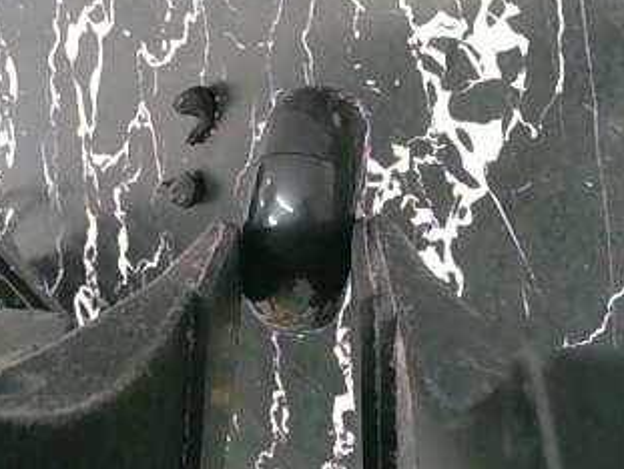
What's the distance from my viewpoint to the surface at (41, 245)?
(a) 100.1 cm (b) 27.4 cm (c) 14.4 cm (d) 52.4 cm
d
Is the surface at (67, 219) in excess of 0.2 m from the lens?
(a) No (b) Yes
b
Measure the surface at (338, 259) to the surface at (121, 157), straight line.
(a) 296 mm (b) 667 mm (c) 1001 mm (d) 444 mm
a
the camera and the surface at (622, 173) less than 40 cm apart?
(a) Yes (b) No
a
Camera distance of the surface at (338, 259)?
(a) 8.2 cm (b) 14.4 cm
b
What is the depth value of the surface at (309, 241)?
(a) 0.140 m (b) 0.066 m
a
